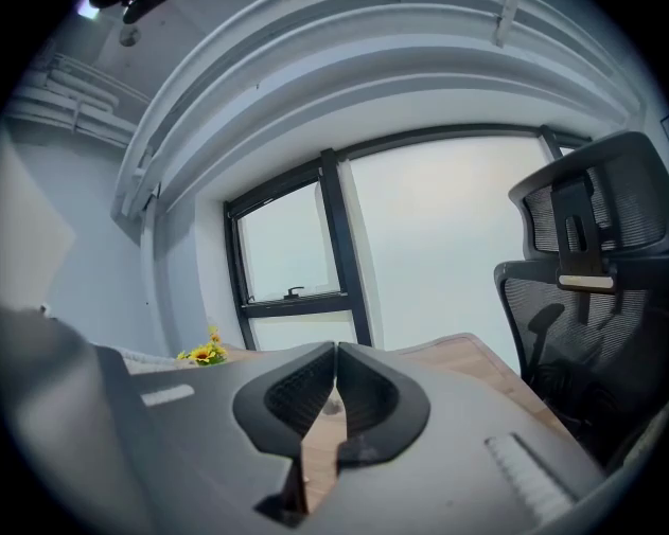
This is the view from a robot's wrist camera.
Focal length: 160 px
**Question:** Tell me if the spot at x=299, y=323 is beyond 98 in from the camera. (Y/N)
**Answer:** N

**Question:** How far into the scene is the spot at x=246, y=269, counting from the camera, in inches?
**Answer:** It's about 45.8 in away.

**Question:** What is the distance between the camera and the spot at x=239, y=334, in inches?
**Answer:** Somewhere near 42.0 in.

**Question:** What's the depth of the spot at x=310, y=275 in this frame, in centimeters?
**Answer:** About 101.5 cm.

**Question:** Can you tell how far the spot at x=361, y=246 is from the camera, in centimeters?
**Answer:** Around 86.3 cm.

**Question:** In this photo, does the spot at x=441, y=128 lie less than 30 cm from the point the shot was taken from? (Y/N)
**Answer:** N

